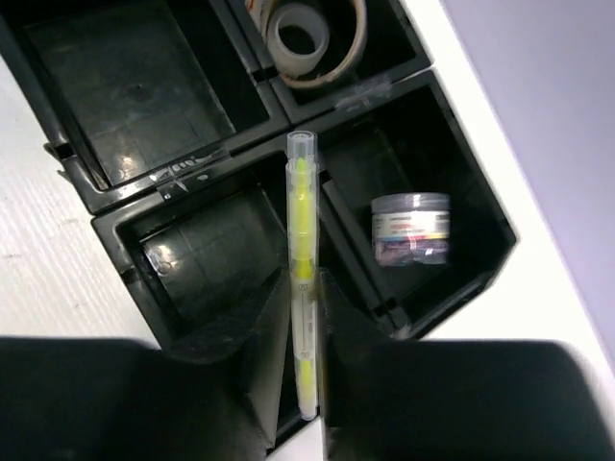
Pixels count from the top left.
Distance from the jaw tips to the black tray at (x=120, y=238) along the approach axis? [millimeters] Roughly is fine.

37

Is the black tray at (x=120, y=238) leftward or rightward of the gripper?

left

